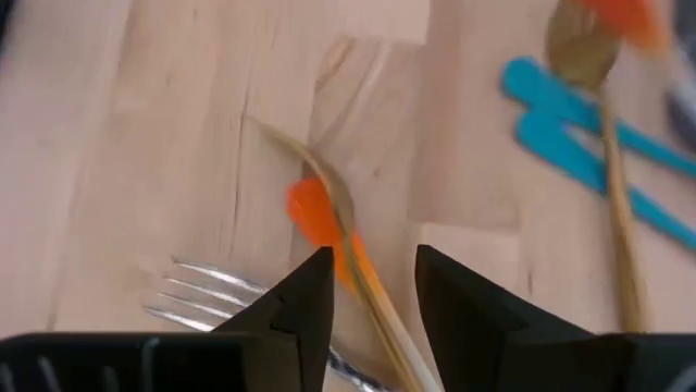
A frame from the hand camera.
* **orange handle visible:** YES.
